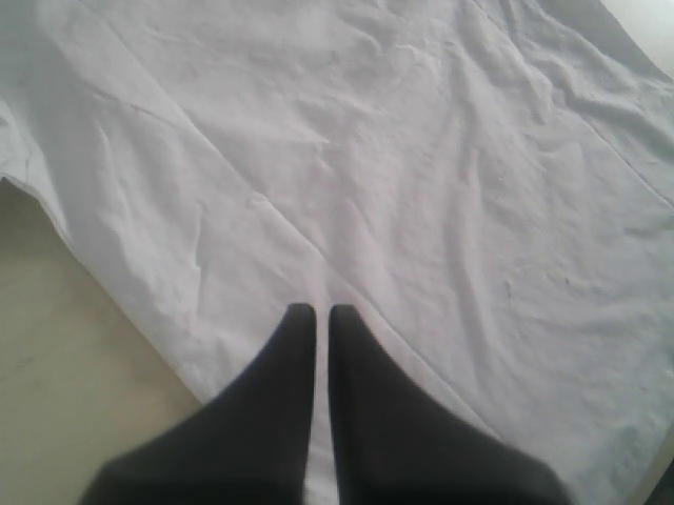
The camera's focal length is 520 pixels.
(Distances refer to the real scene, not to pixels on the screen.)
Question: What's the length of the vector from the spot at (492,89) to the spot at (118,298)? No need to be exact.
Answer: 31 centimetres

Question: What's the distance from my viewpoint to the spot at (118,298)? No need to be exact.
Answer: 29 centimetres

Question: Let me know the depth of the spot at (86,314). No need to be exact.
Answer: 29 centimetres

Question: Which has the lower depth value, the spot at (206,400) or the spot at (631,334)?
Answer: the spot at (206,400)

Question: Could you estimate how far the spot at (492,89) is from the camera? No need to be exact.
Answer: 41 centimetres

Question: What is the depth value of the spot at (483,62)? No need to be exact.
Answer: 41 centimetres

